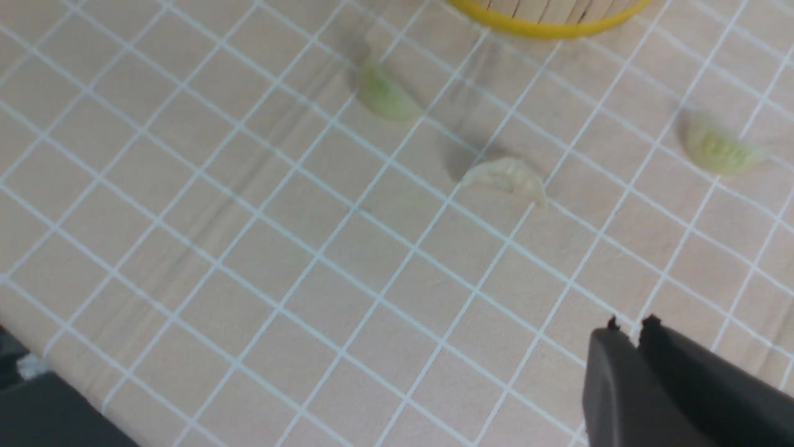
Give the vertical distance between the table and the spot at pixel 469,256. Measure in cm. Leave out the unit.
0.0
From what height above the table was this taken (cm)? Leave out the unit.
35.9
